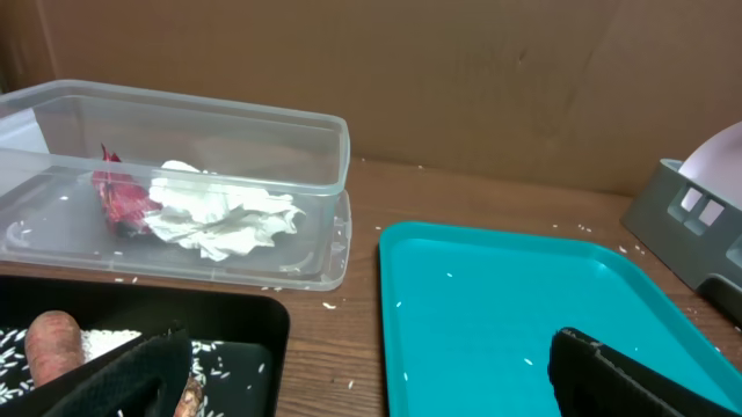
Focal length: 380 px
The approach-axis offset between the TCP and the red wrapper at (128, 203) is 210 mm.
To line up with the black rectangular plastic tray at (227, 317), the gripper must shift left.
Compared with the fingertips, the red wrapper at (128, 203) sits off to the side by 202 mm left.
Along where the gripper points, the separation between its tips and the black rectangular plastic tray at (227, 317) is 135 mm.
Relative to my fingers, the white tissue at (220, 219) is on my left.
